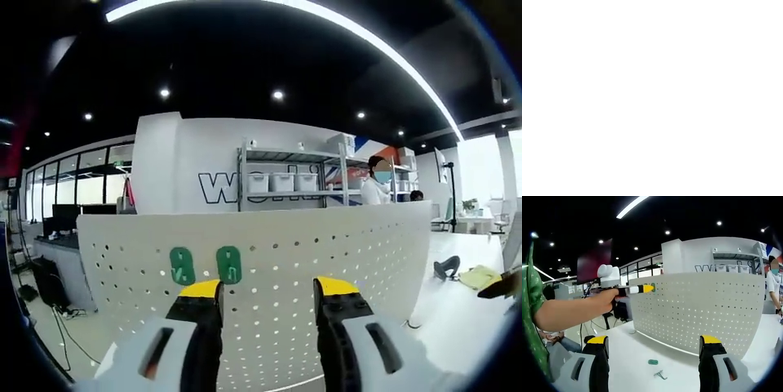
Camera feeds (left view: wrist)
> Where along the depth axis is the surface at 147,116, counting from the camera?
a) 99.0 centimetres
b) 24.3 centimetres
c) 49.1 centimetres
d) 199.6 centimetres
d) 199.6 centimetres
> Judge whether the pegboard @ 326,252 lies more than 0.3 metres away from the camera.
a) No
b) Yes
a) No
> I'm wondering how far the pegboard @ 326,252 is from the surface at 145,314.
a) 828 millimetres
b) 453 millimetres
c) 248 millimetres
c) 248 millimetres
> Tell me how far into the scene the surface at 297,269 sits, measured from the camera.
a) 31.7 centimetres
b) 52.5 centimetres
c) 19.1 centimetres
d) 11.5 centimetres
c) 19.1 centimetres
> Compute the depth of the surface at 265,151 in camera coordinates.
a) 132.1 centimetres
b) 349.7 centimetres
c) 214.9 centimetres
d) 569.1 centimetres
c) 214.9 centimetres
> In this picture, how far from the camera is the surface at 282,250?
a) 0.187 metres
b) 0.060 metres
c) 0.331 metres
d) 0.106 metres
a) 0.187 metres
